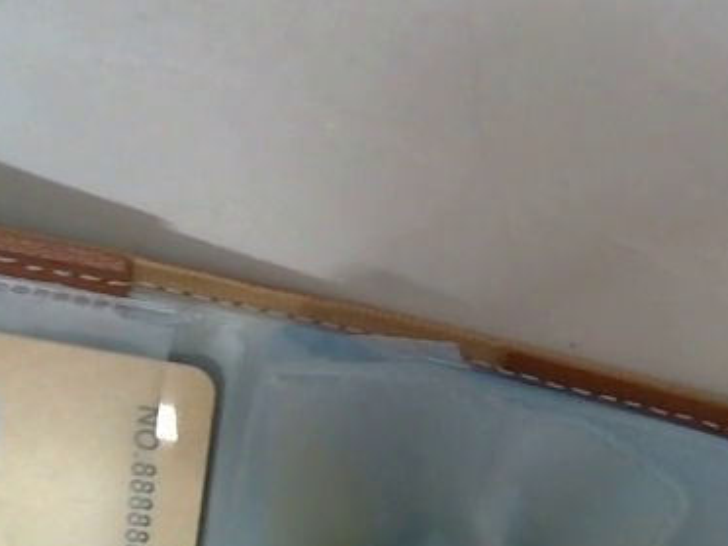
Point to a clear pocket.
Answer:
(449, 462)

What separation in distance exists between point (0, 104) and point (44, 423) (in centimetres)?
3.8

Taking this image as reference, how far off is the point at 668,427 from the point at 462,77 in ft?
0.150

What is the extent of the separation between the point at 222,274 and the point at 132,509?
3.1 centimetres

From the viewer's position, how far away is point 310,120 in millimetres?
88

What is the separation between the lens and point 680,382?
0.087 metres

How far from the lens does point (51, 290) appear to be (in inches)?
3.67

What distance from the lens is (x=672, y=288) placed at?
0.278 feet

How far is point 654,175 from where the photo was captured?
82mm

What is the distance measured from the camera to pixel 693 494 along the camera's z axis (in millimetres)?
86

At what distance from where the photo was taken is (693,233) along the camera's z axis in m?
0.083

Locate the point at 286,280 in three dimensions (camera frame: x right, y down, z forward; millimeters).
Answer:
(-9, 1, 92)

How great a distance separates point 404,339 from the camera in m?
0.088

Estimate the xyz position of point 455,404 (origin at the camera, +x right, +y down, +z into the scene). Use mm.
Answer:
(10, 15, 85)
